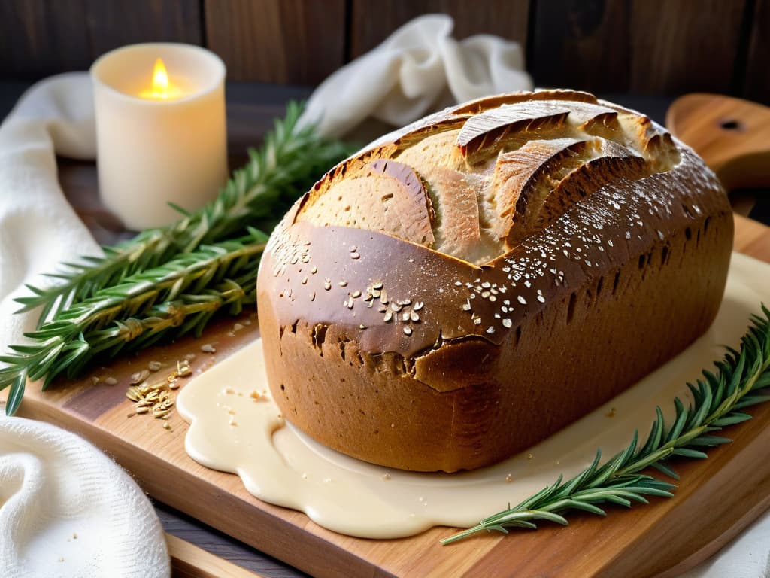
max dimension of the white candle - 9.9 centimeters.
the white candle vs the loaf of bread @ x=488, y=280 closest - The loaf of bread.
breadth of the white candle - 6.9 centimeters.
